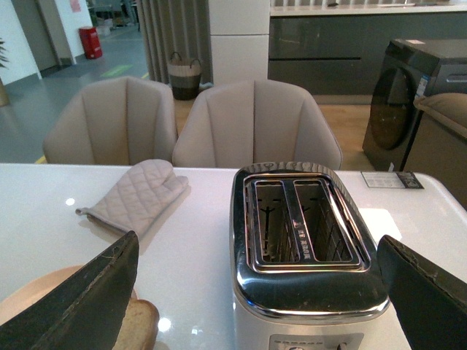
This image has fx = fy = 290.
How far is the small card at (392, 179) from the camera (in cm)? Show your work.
True size: about 13.4 cm
Opposite edges: (365, 179), (417, 180)
Size in pixels = sqrt((417 - 365)^2 + (180 - 179)^2) = 52 px
Distance from the camera = focal length * true size / size in pixels = 290 * 13.4 / 52 = 74.7 cm
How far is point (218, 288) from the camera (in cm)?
48.0
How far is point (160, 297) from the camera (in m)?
0.468
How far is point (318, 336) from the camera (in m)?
0.255
